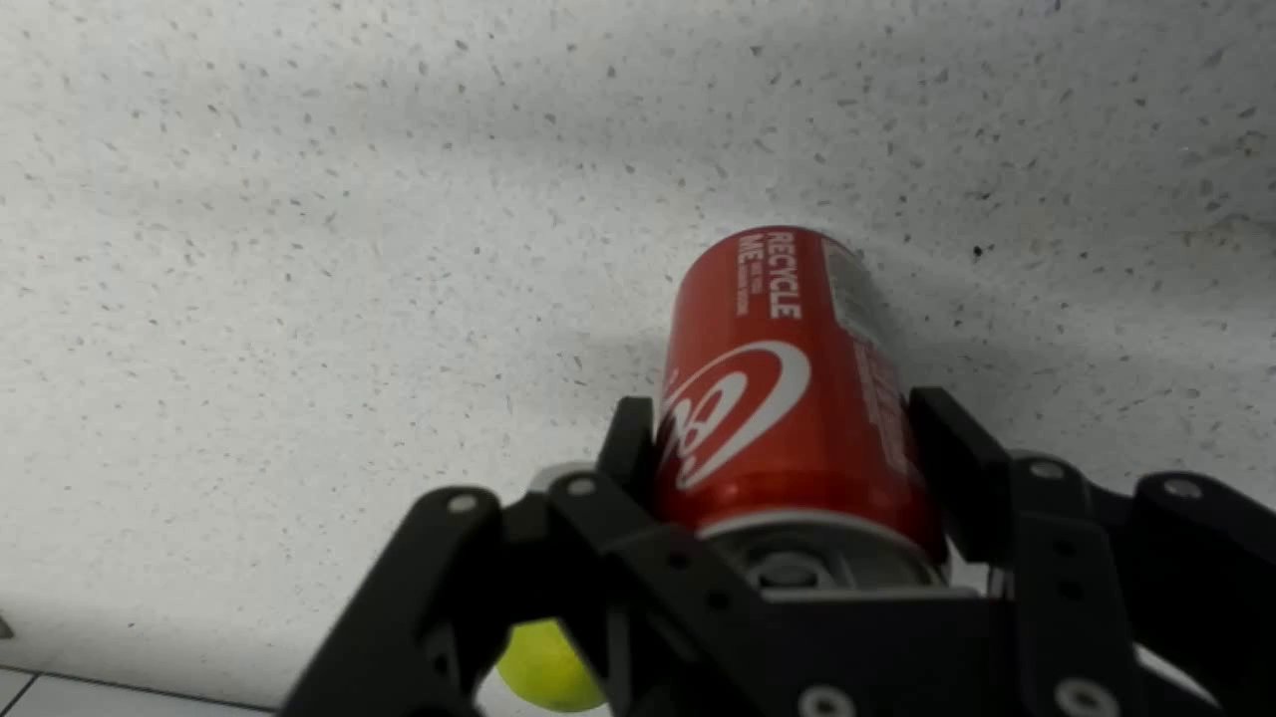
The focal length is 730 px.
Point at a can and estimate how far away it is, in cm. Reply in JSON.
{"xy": [786, 469], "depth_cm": 12.5}
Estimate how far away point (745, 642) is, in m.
0.077
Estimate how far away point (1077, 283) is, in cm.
19.5
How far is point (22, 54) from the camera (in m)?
0.206
